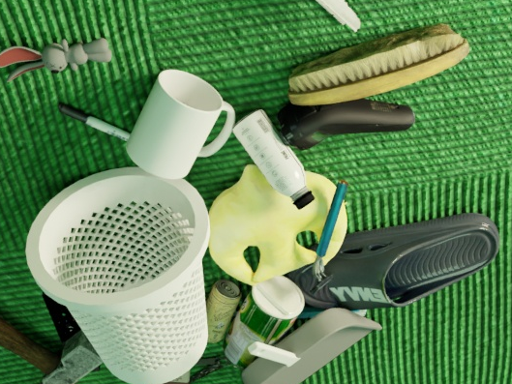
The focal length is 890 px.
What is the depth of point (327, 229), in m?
1.01
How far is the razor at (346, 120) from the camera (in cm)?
97.5
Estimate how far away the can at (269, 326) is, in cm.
110.5
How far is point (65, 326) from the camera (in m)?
1.14
